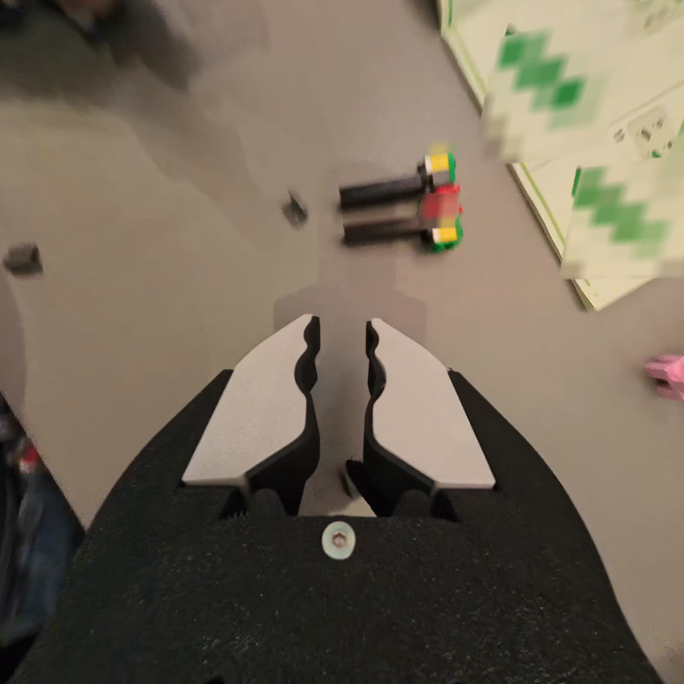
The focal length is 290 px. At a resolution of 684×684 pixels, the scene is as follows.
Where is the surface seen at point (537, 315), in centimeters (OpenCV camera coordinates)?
(12.9, -1.7, 18.9)

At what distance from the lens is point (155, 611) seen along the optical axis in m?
0.041

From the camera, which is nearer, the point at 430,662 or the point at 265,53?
the point at 430,662

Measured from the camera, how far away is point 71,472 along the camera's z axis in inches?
7.64

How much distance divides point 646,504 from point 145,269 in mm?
369

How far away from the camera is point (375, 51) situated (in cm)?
18.0

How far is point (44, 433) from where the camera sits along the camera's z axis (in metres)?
0.193

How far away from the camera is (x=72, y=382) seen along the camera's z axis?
192 millimetres

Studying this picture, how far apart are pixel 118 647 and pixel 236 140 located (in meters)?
0.227

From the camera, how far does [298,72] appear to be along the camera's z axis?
0.181 meters

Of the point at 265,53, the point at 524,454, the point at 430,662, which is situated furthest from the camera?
the point at 265,53

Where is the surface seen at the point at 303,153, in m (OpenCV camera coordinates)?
(-0.025, -0.121, 0.184)

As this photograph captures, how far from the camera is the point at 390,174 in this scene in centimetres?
18.5

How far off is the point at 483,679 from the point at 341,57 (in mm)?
265

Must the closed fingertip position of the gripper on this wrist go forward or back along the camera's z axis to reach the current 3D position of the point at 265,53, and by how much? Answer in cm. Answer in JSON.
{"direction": "forward", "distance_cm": 3.7}

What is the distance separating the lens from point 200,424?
7.5 centimetres

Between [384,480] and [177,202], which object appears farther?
[177,202]

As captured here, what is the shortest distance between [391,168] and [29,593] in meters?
0.408

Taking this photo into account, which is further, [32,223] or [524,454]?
[32,223]

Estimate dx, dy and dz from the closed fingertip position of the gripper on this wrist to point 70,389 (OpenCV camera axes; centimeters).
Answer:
(-18.2, 4.1, 4.9)

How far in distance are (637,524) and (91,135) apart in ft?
1.446

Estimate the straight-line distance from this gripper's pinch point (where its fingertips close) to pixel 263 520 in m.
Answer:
0.102

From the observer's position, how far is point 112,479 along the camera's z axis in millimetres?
194

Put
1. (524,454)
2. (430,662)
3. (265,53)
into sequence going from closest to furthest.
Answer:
1. (430,662)
2. (524,454)
3. (265,53)

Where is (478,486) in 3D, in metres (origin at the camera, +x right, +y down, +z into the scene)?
(0.029, 0.031, 0.062)

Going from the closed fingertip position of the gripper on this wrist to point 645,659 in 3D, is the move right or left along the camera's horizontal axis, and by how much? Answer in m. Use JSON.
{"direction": "right", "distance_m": 0.043}

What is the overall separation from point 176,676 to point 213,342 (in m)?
0.172
